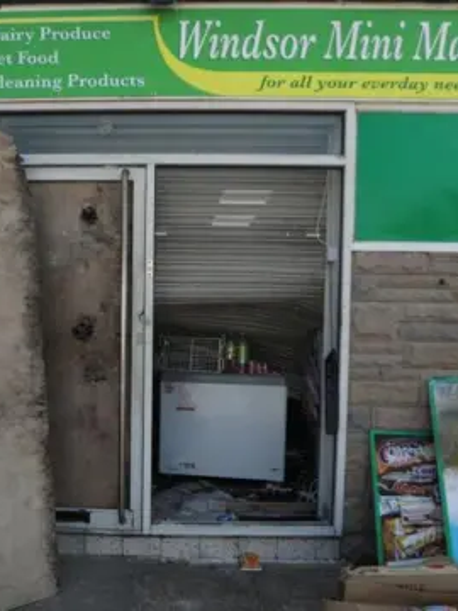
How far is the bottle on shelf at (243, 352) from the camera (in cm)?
460.2
